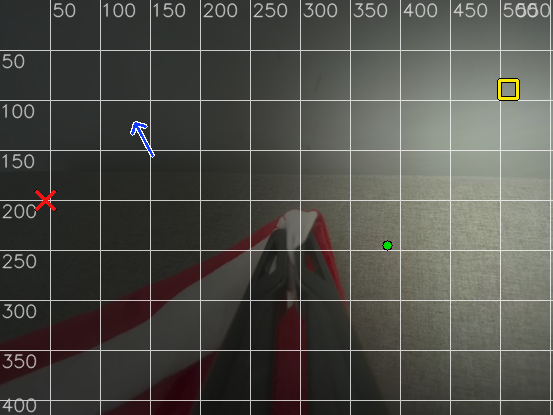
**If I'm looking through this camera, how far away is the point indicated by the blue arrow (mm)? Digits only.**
437

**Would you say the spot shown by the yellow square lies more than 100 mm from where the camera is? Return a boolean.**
true

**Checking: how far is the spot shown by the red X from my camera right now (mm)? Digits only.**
291

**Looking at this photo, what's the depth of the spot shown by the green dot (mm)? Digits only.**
150

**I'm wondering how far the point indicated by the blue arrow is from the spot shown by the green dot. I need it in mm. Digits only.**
417

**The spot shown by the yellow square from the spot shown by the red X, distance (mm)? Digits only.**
452

